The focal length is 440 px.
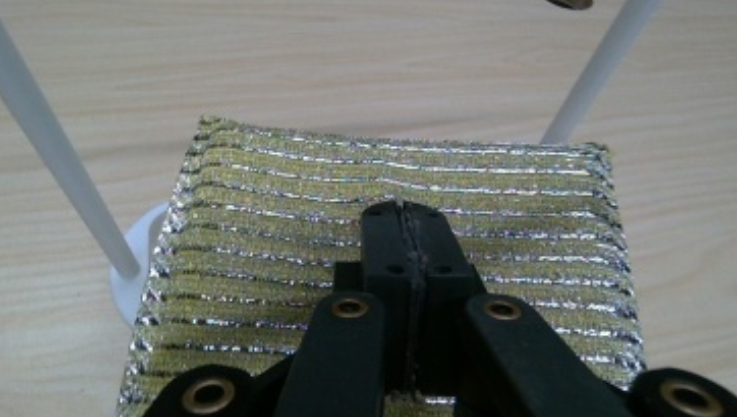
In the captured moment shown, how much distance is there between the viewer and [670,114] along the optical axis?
12.26 inches

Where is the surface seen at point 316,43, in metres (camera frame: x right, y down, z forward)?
(-0.036, -0.113, 0.303)

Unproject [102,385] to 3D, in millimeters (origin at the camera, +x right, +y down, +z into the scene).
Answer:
(-99, 66, 160)

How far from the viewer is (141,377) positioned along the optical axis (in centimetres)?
9.1

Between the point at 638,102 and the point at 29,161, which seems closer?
the point at 29,161

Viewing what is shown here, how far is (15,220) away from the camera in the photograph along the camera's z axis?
194 millimetres

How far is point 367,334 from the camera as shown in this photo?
66 millimetres

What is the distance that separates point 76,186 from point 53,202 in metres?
0.113

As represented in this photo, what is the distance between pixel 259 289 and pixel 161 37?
249 mm

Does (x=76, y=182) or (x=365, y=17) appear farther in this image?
(x=365, y=17)

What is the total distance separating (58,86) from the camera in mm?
246

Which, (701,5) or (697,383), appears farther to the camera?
(701,5)

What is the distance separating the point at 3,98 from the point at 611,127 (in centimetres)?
31.4

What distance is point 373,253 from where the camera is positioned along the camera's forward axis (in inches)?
3.45

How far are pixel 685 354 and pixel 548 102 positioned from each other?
0.171 m

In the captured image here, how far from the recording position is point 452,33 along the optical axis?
335 mm

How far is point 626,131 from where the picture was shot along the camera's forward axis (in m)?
0.293
